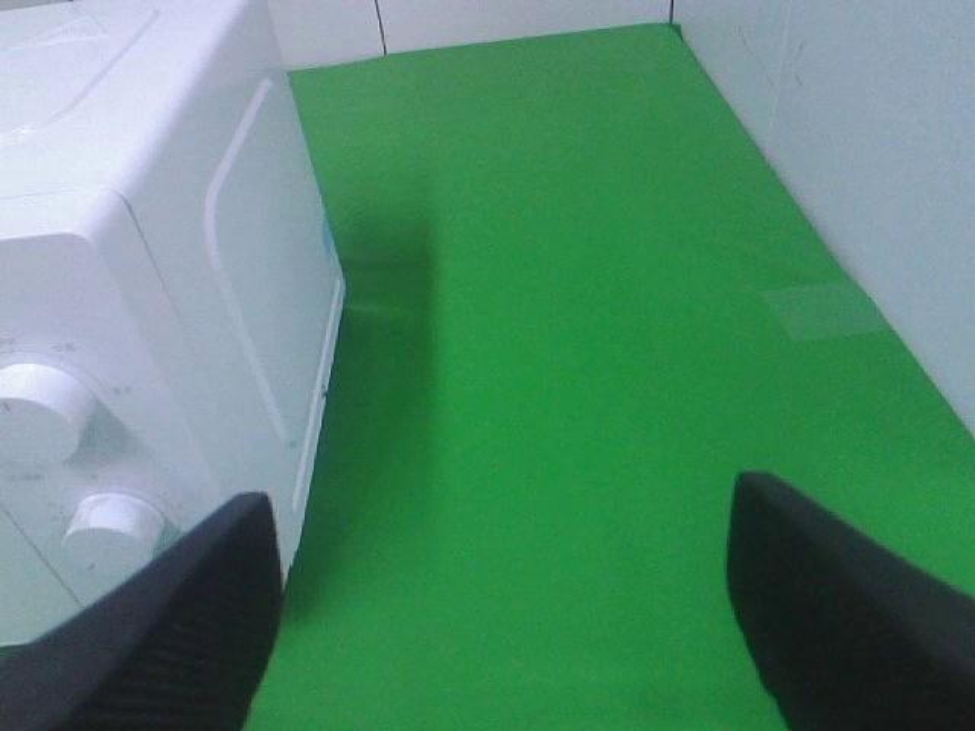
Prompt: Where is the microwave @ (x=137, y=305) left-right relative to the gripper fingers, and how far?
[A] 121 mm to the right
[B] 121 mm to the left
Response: [B] 121 mm to the left

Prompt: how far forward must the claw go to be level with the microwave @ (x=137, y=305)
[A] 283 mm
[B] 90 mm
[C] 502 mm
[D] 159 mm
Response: [D] 159 mm

